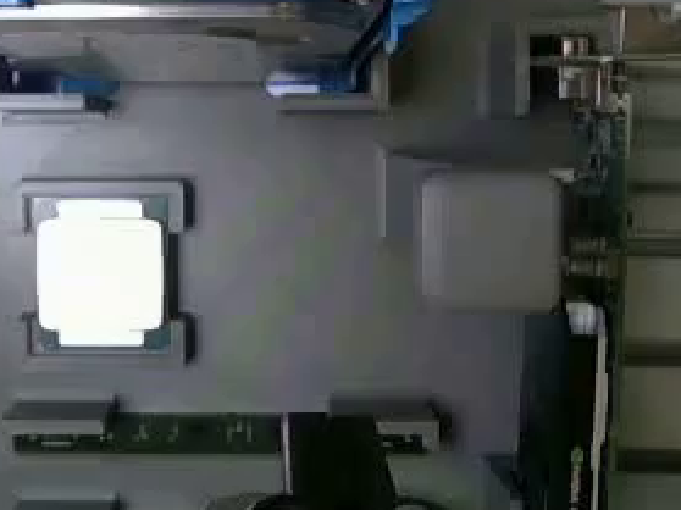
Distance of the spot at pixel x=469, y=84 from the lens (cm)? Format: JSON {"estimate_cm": 33.2}
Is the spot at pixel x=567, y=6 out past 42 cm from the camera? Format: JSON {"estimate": false}
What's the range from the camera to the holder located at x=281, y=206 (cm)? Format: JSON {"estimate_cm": 33.2}
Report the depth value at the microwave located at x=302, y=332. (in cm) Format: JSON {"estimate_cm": null}
